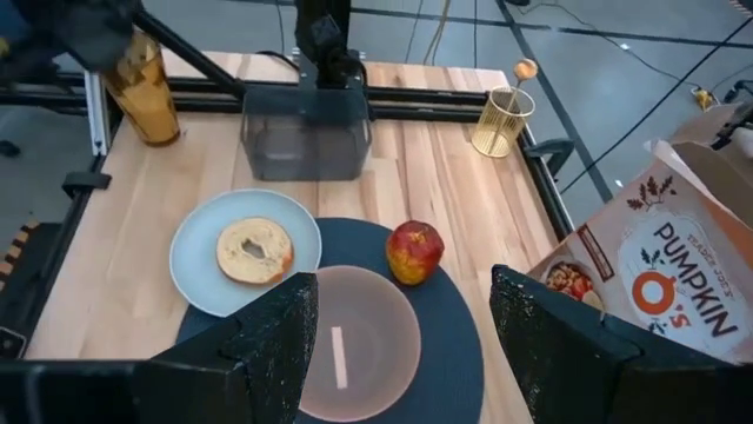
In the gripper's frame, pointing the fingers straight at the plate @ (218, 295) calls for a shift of 206 millimeters left and 209 millimeters down.
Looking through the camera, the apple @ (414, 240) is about 487 millimeters away.
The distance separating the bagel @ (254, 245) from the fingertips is 444 millimeters.
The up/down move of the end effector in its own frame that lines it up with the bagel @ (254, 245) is 167 millimeters down.
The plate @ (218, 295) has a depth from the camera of 482 millimeters.
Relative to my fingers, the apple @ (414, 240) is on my right.
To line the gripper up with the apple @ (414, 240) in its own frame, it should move 42 millimeters right and 147 millimeters down.
